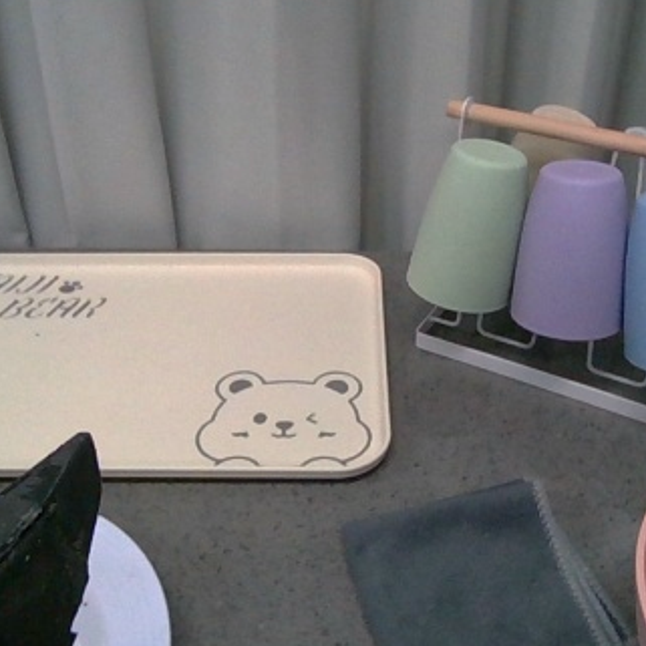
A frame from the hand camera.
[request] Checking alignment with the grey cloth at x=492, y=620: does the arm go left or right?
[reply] right
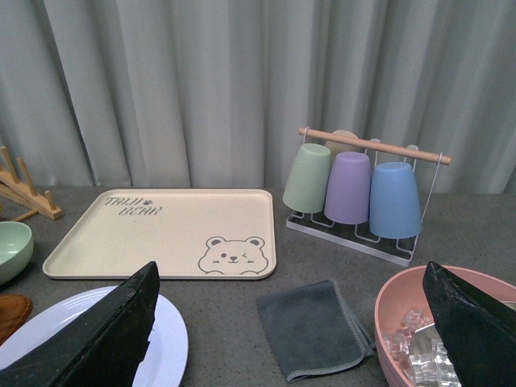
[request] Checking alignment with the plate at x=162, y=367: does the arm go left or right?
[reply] left
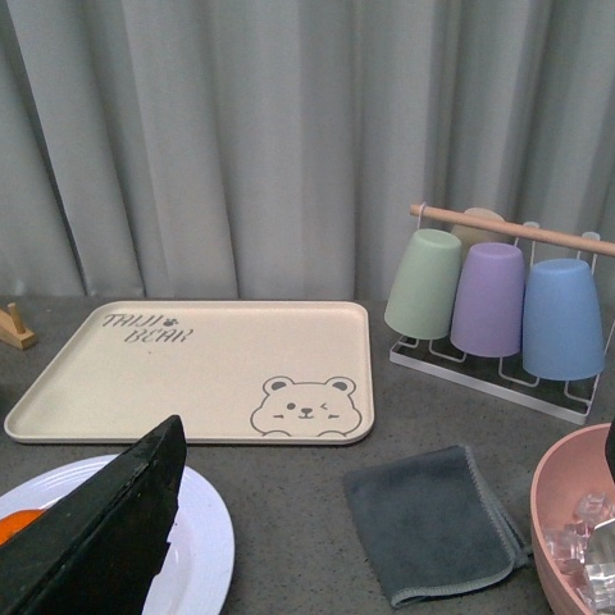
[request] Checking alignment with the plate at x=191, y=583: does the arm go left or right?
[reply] left
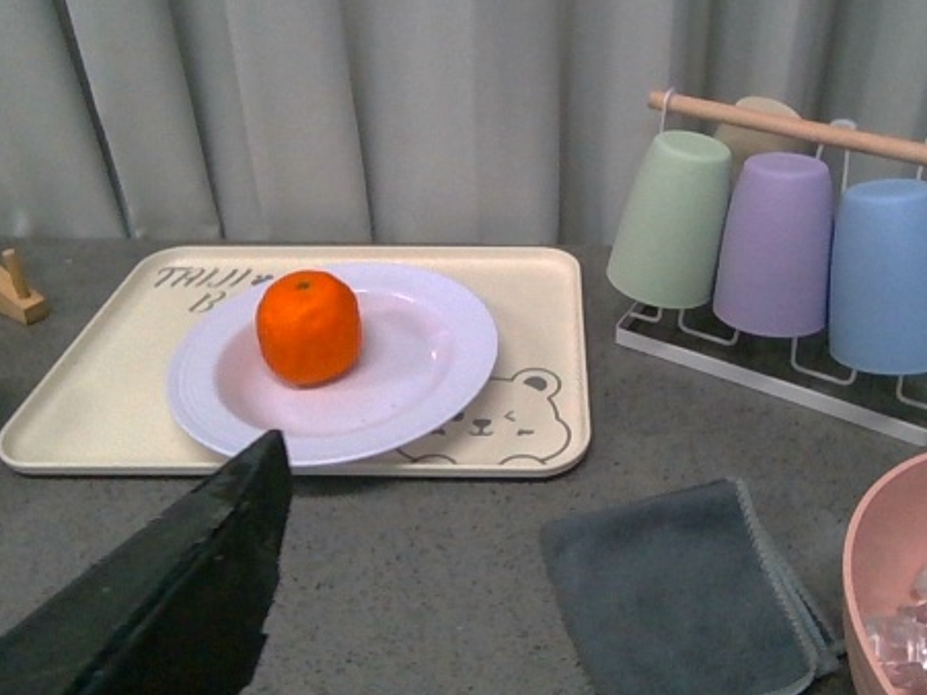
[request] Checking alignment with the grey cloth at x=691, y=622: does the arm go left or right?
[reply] right
